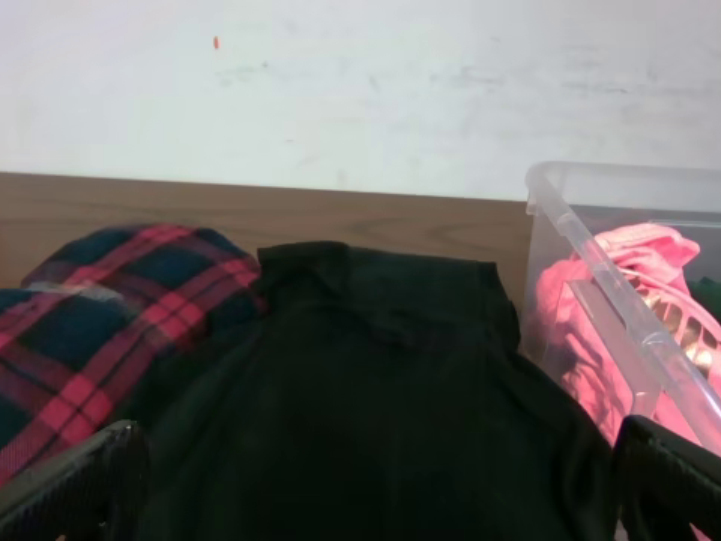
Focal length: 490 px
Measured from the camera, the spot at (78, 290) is 30.8 cm away.
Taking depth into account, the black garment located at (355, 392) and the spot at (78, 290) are 18.6 cm apart.
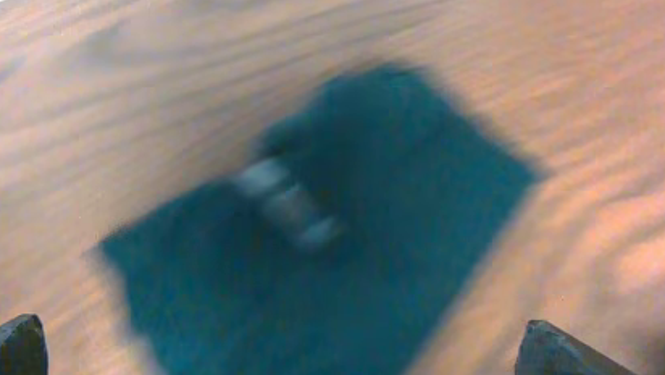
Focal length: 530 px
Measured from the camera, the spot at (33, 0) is 33.7 cm away.
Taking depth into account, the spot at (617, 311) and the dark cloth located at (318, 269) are 14.7 cm apart.
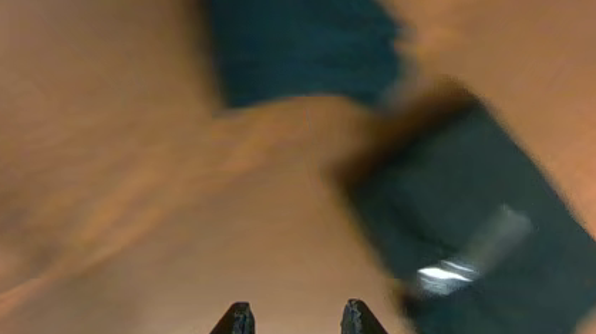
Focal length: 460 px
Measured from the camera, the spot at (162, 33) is 32.6 cm away.
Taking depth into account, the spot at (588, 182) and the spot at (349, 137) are 19.3 cm apart.
